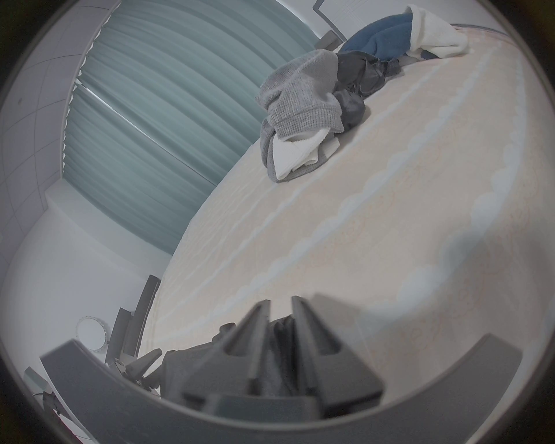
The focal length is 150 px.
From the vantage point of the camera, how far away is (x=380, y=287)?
0.228 ft

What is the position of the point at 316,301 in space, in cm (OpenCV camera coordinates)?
(2.6, 5.3, 9.4)

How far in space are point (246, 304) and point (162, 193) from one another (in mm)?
1929

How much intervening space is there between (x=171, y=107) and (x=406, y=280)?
1718 mm

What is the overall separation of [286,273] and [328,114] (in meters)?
0.166

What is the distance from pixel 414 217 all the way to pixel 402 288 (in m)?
0.043

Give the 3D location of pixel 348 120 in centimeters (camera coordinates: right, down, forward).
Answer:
(9.0, -12.9, 15.8)

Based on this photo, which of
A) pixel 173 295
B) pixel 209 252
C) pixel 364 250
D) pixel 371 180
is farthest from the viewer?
pixel 173 295

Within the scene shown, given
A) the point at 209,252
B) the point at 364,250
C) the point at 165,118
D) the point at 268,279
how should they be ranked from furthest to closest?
the point at 165,118, the point at 209,252, the point at 268,279, the point at 364,250

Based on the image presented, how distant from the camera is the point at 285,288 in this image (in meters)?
0.119

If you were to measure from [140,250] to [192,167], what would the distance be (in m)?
1.691

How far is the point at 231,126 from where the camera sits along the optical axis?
3.812 feet

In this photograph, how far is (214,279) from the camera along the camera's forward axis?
0.753 ft

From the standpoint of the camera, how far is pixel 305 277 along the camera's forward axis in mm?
111

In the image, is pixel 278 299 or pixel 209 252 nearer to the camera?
pixel 278 299

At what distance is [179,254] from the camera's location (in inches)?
29.94

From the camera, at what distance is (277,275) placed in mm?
133

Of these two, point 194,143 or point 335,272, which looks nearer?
point 335,272

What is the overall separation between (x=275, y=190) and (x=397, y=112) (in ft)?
0.658

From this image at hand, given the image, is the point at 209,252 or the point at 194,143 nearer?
the point at 209,252

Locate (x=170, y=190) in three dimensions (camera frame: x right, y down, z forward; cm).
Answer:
(-121.5, -36.8, 148.0)

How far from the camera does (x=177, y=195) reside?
1.538m

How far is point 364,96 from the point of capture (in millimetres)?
193
